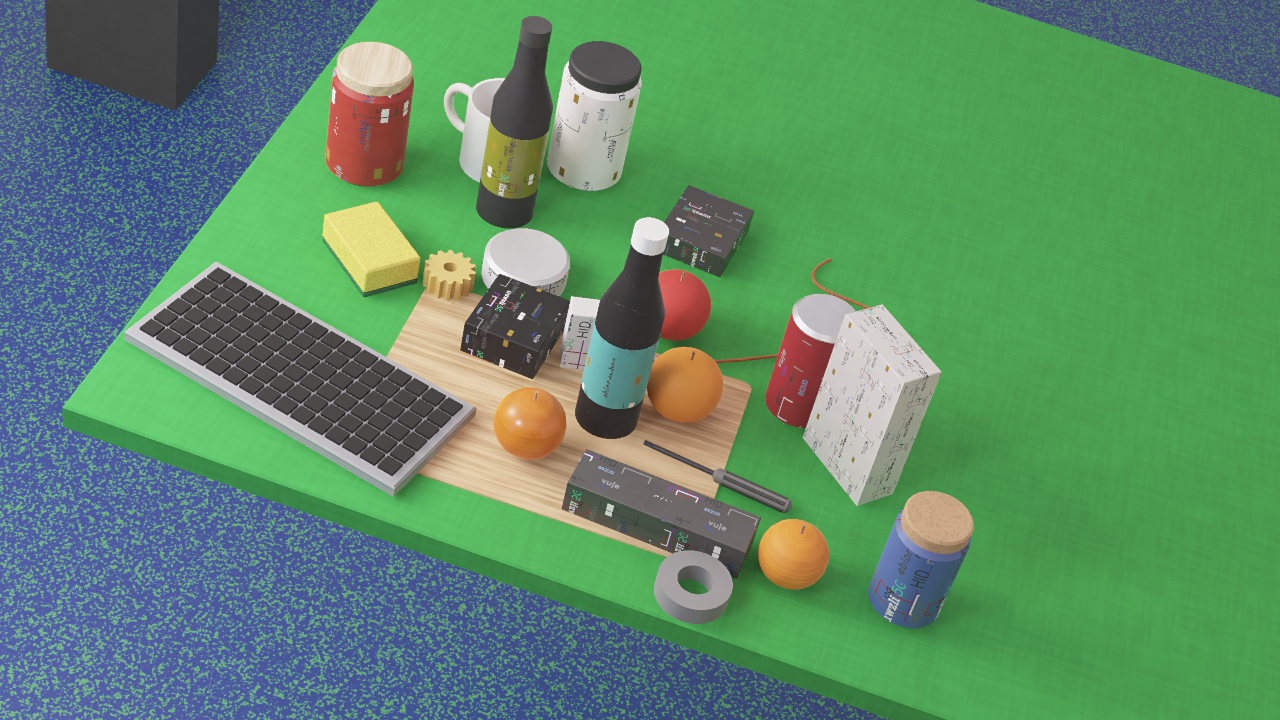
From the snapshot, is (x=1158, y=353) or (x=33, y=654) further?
(x=33, y=654)

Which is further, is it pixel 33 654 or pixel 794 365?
pixel 33 654

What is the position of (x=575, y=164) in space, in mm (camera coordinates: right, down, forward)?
(-67, -204, 2042)

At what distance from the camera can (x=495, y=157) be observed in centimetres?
194.9

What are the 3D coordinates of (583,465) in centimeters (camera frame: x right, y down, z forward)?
(-5.0, 9.3, 172.9)

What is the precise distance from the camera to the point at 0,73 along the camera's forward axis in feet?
10.812

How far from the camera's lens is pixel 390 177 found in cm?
201.0

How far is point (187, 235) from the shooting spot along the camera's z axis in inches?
121.67

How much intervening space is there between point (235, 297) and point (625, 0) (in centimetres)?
73.4

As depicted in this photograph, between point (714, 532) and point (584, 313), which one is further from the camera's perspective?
point (584, 313)

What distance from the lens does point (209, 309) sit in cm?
181.3

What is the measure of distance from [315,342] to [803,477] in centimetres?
47.1

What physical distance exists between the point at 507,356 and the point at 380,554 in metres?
0.926

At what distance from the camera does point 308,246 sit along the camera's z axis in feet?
6.328

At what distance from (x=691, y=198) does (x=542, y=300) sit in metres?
0.255

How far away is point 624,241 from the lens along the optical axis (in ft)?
6.637

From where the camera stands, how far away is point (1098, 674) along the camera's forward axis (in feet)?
5.624

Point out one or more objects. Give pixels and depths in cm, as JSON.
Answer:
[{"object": "screwdriver", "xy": [734, 482], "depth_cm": 178.1}, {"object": "gear", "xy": [449, 275], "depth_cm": 189.9}]
